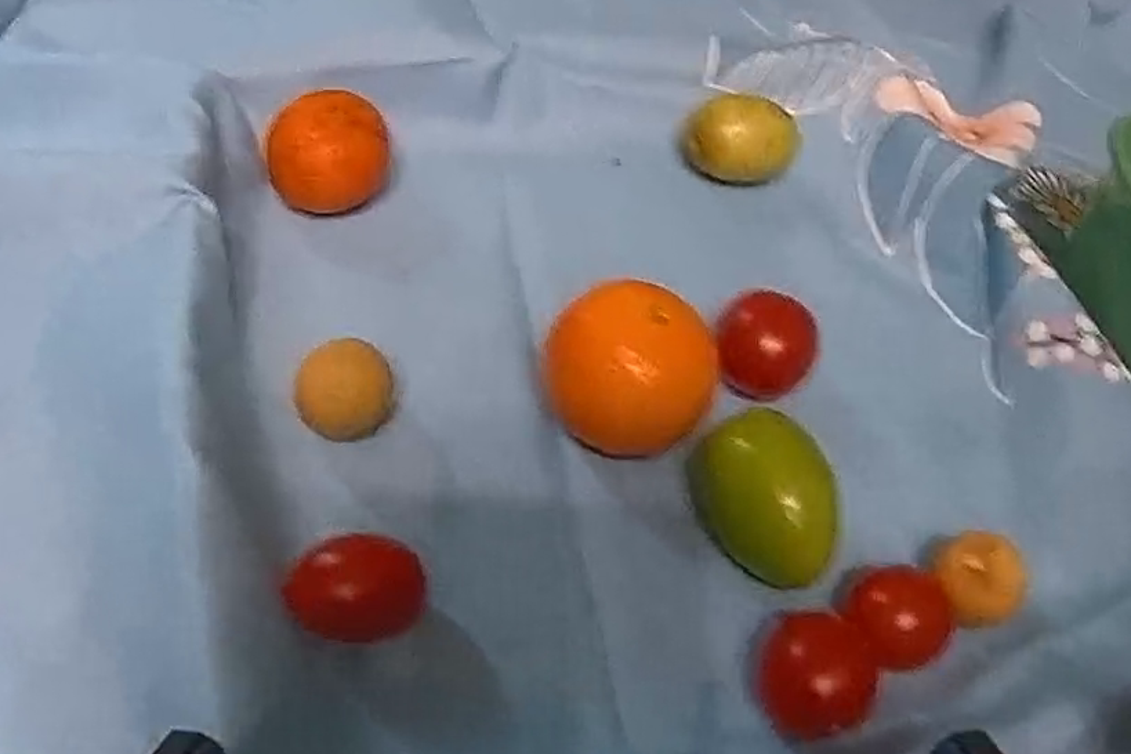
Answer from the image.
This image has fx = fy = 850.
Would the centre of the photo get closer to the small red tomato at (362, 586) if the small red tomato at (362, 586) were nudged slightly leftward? no
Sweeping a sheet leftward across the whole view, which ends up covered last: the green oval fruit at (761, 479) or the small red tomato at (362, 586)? the small red tomato
